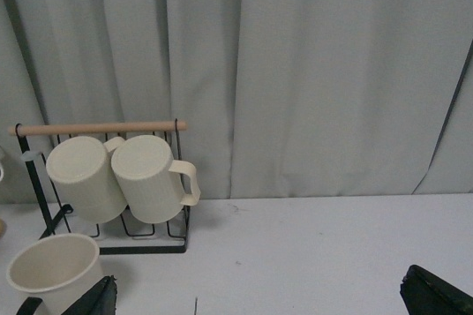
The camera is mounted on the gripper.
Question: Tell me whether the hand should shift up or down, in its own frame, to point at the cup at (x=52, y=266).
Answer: down

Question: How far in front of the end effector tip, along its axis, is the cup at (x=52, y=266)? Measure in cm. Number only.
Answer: 24.2

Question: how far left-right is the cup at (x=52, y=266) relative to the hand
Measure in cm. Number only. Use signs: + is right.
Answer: -20.3

